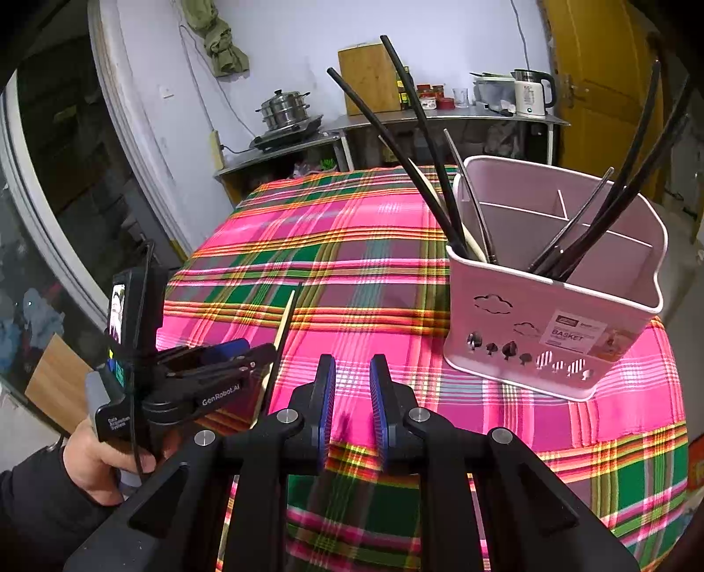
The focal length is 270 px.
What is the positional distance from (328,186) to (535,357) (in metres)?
0.522

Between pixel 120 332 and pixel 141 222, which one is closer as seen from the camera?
pixel 120 332

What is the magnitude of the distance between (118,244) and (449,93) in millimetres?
3303

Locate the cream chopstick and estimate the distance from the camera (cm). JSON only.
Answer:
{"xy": [284, 320], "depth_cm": 28.9}

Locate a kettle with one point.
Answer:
(530, 92)

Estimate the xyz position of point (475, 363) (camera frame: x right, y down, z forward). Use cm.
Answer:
(9.9, 5.3, 19.1)

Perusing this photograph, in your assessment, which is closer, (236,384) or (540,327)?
(540,327)

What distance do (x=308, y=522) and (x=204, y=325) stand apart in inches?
10.54

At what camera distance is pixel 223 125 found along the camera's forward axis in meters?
1.227

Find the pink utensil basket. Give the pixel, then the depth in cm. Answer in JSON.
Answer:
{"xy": [549, 317], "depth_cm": 12.3}

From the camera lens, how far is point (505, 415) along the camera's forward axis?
0.529ft

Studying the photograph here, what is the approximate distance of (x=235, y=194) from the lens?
4.627 ft

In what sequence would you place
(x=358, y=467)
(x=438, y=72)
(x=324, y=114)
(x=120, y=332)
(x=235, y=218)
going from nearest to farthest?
(x=120, y=332) → (x=358, y=467) → (x=235, y=218) → (x=438, y=72) → (x=324, y=114)

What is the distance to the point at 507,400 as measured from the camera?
0.555 ft

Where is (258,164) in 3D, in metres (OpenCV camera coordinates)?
(-0.517, -0.742, 1.352)

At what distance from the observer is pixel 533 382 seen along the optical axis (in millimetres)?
166

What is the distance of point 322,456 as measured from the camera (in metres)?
0.068

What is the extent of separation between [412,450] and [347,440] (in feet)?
0.436

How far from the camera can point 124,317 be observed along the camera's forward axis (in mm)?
118

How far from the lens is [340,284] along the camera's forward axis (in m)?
0.310
